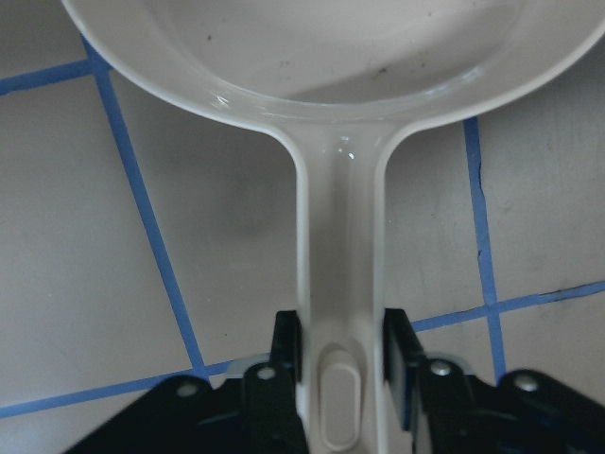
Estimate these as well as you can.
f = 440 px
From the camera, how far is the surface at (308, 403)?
0.145 m
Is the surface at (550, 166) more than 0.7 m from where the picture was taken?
No
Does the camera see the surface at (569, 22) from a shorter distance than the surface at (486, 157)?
Yes
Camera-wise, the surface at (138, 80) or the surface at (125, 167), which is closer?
The surface at (138, 80)
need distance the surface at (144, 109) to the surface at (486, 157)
0.240 m
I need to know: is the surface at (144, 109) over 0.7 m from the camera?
No
